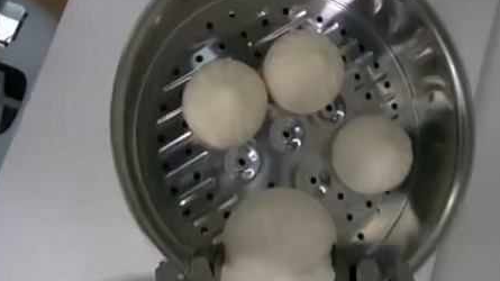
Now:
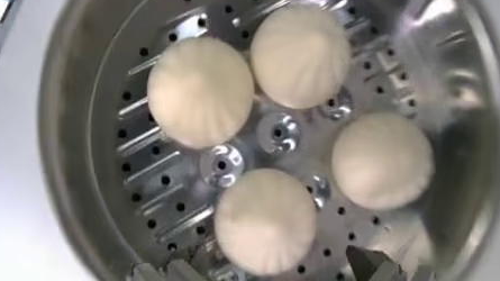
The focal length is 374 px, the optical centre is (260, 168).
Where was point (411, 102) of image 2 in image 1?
[394, 105]
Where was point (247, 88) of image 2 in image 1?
[263, 99]
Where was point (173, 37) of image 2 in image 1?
[199, 59]
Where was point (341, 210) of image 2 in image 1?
[340, 196]
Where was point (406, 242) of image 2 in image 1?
[394, 218]
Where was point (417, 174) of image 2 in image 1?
[400, 164]
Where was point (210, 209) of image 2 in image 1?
[234, 198]
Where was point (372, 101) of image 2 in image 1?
[362, 106]
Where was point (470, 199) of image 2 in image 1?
[443, 182]
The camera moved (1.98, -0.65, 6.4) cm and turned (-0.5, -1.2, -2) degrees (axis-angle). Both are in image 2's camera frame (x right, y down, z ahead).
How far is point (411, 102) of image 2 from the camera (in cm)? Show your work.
Match in image 1: (394, 105)
Lens distortion: small
Corrected for the turn = (394, 105) rotated by (0.5, 1.2, 2) degrees = (405, 106)
Disparity in x = 405 − 411 = -6 px, too small to triangulate
Estimated depth ≈ 31.4 cm
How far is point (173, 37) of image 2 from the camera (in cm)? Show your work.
Match in image 1: (199, 59)
Lens distortion: small
Corrected for the turn = (199, 59) rotated by (0.5, 1.2, 2) degrees = (211, 54)
Disparity in x = 211 − 173 = 38 px
Pixels from centre = 211 − 260 = -49 px
Depth = (focal length × move right − pixels from centre × move ahead) / disparity = (374 × 1.98 − (-49) × 6.4) / 38 = (740.52 − (-313.6)) / 38 = 1054.12 / 38 = 27.7 cm
